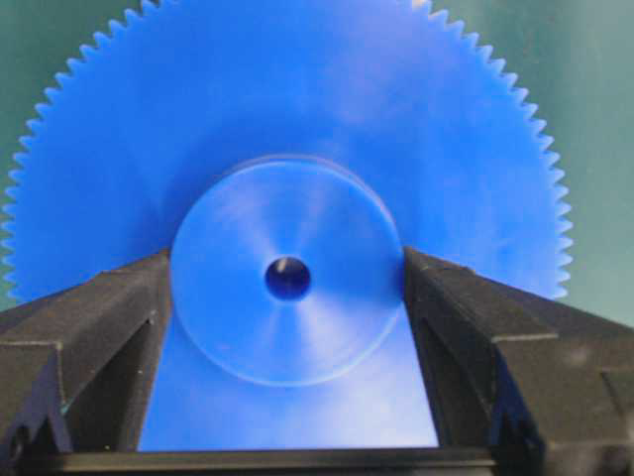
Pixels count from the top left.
- How far does pixel x=97, y=397 lie from the point of view of this shot?
- 0.131 metres
- From the camera, how far is pixel x=600, y=400?
- 0.086 metres
- Can you measure pixel x=520, y=339 to pixel x=448, y=373?
- 0.039 metres
